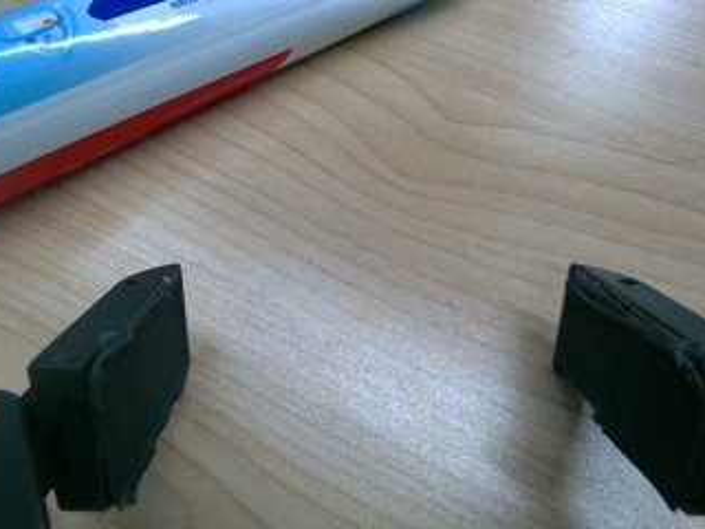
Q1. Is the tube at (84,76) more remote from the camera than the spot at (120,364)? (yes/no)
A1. Yes

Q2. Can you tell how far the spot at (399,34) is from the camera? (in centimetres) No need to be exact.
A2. 16cm

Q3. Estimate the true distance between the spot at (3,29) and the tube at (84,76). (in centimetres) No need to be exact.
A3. 2cm

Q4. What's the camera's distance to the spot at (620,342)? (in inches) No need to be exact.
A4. 3in

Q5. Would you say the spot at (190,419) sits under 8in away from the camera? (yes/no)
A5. Yes

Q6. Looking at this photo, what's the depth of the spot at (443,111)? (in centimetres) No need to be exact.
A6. 14cm

